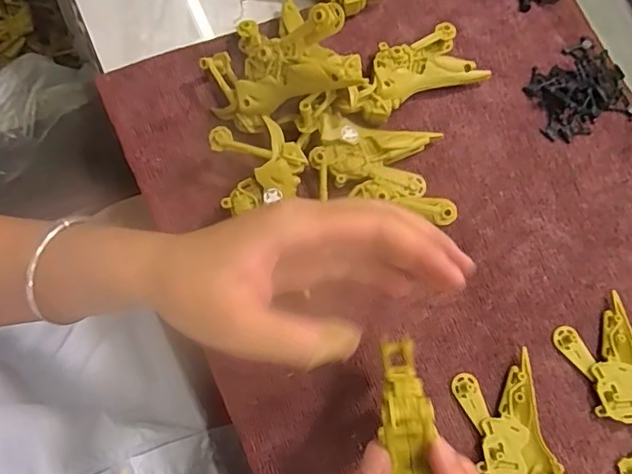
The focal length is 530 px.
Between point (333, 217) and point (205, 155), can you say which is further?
point (205, 155)

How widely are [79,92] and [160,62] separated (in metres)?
0.15

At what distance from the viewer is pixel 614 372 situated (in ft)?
1.05

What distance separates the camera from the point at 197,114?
1.146 feet

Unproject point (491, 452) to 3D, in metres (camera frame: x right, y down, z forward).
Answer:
(0.102, 0.126, 0.302)

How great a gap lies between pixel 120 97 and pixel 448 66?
0.702 ft

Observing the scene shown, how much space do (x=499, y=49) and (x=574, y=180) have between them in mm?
107

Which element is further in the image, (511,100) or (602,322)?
(511,100)

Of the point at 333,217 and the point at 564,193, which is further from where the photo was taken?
the point at 564,193

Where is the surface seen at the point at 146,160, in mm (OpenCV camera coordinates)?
(-108, -48, 337)

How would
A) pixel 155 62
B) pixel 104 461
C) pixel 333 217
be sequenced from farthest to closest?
1. pixel 155 62
2. pixel 104 461
3. pixel 333 217

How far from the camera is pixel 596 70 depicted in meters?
0.38

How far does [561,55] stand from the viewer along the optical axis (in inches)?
15.08

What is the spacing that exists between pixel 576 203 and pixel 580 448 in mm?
156

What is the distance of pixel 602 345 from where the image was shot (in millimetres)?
327

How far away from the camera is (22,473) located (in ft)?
0.81

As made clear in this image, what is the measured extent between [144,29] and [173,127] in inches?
3.07

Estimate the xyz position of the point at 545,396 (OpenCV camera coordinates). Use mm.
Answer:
(140, 99, 321)

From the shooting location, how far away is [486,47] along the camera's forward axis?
380mm

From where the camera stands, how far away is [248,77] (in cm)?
32.8

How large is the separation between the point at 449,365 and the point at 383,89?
177 millimetres

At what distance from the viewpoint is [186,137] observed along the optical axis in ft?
1.12

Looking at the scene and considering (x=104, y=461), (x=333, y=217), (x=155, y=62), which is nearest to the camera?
(x=333, y=217)
